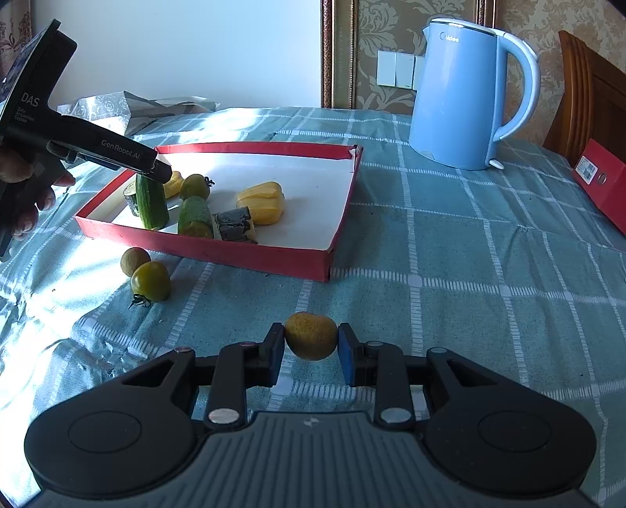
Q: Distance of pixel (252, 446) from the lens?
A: Somewhere near 4.7 centimeters.
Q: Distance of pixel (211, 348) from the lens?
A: Somewhere near 19.6 centimeters.
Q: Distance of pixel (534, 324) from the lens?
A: Somewhere near 19.5 centimeters.
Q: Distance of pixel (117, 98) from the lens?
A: Somewhere near 47.7 centimeters.
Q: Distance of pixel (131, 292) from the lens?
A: Somewhere near 23.2 centimeters.
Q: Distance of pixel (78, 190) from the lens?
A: Somewhere near 38.6 centimeters.
